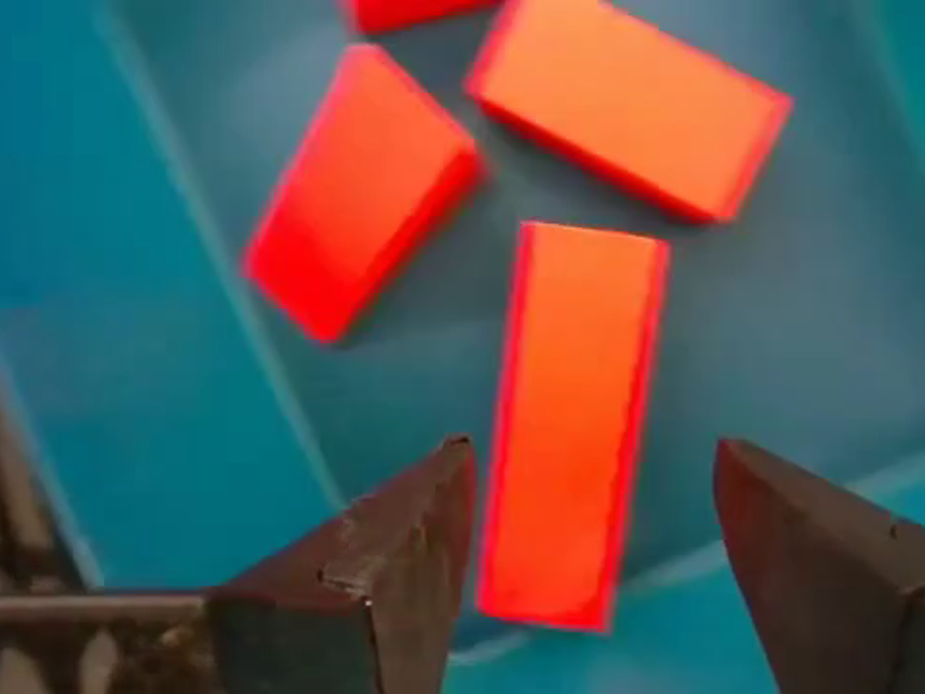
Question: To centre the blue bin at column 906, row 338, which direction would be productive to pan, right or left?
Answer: right

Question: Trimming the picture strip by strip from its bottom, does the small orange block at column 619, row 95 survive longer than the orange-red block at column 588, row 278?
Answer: yes

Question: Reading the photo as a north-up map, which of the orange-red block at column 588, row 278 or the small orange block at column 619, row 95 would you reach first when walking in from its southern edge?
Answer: the orange-red block

